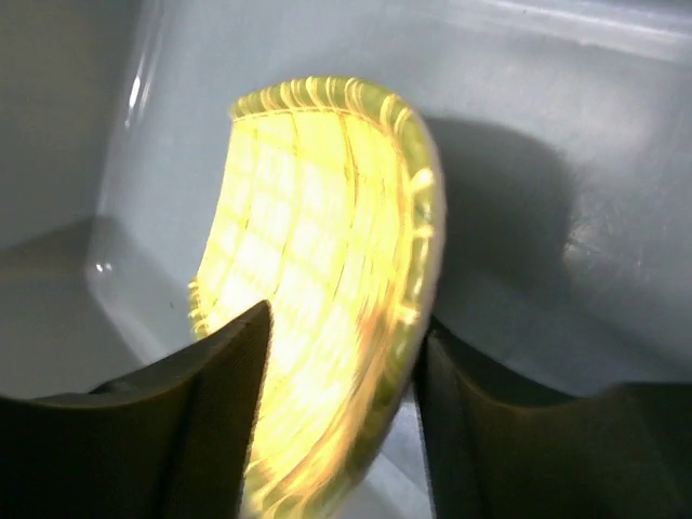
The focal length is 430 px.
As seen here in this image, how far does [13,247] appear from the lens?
1.180 ft

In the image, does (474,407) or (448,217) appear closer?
(474,407)

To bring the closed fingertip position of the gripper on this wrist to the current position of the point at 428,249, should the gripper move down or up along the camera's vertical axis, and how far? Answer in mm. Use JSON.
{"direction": "up", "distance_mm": 21}

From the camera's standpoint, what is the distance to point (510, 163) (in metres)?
0.171

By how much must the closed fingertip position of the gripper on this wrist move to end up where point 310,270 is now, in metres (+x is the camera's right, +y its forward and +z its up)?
(-0.015, 0.047, 0.012)

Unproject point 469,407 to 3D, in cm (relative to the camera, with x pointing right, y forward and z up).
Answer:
(1.9, 7.0, -2.5)

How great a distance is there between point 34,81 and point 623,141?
0.387m

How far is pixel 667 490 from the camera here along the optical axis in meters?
0.031

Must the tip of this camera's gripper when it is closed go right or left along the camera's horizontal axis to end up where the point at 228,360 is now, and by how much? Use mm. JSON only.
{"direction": "left", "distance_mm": 25}

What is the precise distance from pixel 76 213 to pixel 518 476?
1.405 ft

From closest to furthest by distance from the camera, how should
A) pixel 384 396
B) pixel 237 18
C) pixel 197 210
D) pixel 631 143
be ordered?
pixel 384 396 → pixel 631 143 → pixel 237 18 → pixel 197 210

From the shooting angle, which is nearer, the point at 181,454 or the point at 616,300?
the point at 181,454

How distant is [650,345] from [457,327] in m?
0.070

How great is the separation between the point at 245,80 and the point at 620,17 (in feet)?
0.670

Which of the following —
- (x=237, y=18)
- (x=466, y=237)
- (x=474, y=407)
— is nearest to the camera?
(x=474, y=407)

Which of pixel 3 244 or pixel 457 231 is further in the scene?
pixel 3 244

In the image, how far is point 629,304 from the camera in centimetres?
14.7

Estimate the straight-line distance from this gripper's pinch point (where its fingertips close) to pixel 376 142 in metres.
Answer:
0.066

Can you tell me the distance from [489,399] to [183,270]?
0.287 meters

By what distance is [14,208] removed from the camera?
0.348 meters

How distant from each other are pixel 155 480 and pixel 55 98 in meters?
0.368

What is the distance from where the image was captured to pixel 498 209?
0.174m

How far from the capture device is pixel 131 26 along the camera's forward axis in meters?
0.336

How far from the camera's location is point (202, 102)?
29.5 centimetres

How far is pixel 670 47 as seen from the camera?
0.447 ft

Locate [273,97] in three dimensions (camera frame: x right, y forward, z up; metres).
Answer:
(-0.043, 0.218, 0.082)

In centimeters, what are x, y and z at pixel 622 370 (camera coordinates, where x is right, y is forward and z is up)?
(9.4, 14.9, -4.0)
